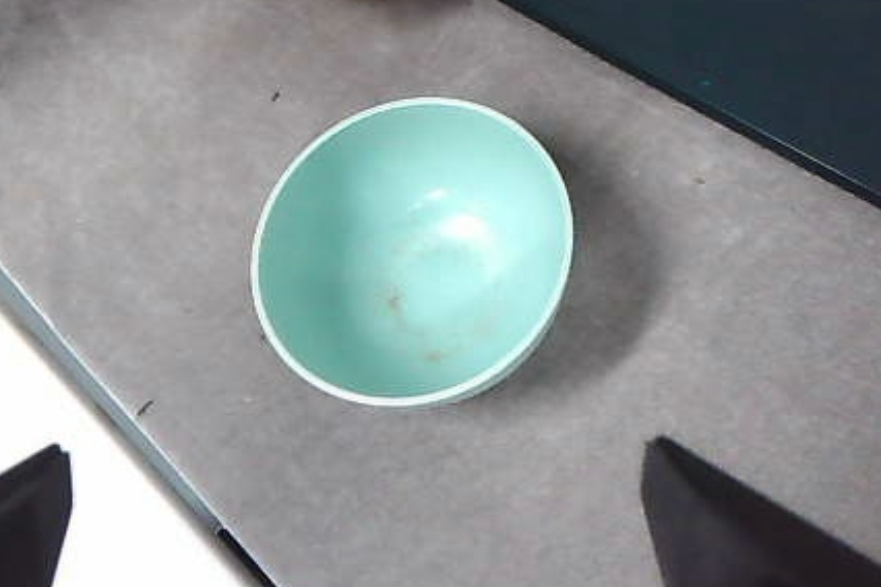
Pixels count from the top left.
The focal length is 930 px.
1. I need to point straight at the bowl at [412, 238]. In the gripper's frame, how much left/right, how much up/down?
right 23 millimeters / down 66 millimeters
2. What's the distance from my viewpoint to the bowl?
391 millimeters
